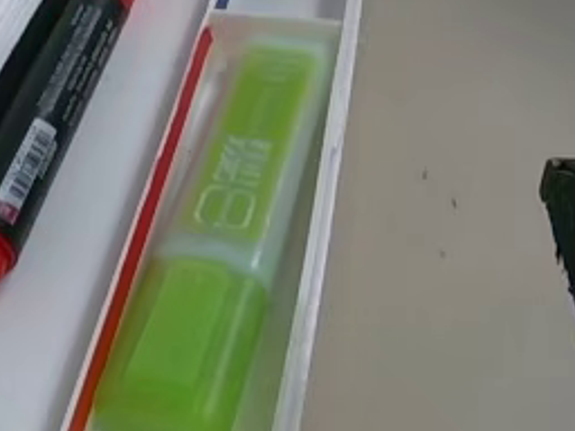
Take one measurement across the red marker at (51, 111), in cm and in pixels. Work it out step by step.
Physical size ~ 1.6 cm
Endpoints: (17, 96), (76, 122)
Size in the image = sqrt((76 - 17)**2 + (122 - 96)**2) = 64 px
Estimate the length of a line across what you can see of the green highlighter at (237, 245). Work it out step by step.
Physical size ~ 2.5 cm
Endpoints: (169, 226), (279, 258)
Size in the image = sqrt((279 - 169)**2 + (258 - 226)**2) = 115 px
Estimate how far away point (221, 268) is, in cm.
18.5
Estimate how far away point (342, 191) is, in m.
0.213
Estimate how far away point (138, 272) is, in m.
0.195
